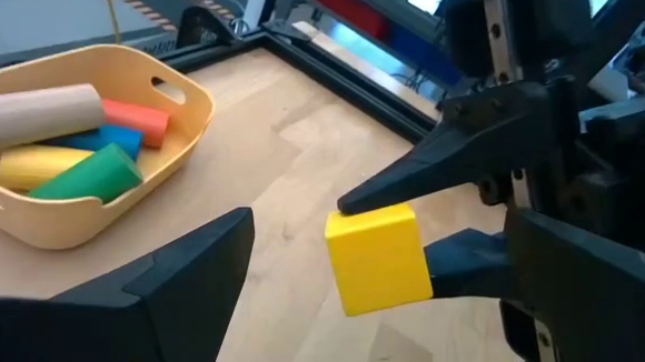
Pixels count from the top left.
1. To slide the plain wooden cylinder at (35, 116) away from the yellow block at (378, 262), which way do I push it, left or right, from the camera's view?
left
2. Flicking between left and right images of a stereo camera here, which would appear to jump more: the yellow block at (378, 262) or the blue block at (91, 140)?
the yellow block
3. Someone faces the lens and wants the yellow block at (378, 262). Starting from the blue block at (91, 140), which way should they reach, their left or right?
left
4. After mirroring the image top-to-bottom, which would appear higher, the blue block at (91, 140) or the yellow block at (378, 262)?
the yellow block
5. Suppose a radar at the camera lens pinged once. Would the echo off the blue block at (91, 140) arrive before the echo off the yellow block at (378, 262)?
no
